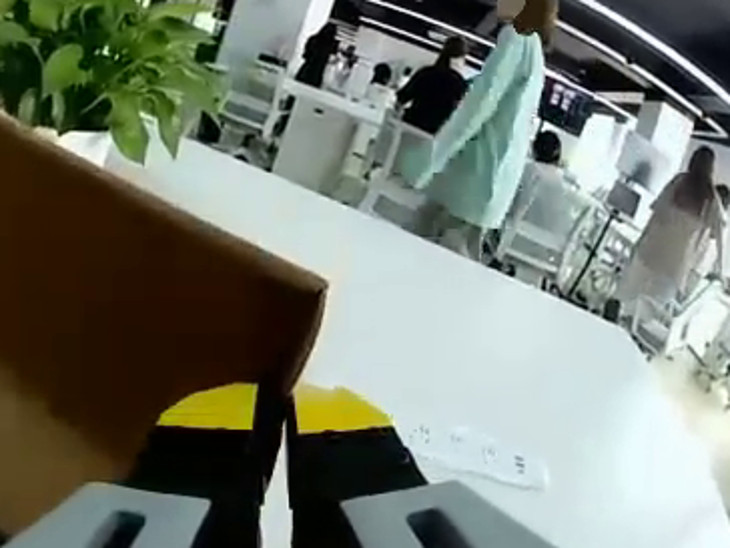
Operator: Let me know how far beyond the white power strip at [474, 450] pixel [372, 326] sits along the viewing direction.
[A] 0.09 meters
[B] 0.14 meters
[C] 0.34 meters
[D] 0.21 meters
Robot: [B] 0.14 meters
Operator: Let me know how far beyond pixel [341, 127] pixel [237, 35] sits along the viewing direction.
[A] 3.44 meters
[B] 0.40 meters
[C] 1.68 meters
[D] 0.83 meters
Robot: [C] 1.68 meters
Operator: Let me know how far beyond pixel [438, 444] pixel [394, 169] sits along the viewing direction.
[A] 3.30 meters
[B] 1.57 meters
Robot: [B] 1.57 meters
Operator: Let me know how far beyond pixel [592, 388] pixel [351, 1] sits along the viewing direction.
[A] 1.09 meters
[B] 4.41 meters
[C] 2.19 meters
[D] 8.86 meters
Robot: [B] 4.41 meters
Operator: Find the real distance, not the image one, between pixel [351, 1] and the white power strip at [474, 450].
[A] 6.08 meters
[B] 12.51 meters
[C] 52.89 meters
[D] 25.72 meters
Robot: [A] 6.08 meters
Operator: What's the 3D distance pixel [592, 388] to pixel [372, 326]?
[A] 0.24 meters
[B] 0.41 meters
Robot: [B] 0.41 meters
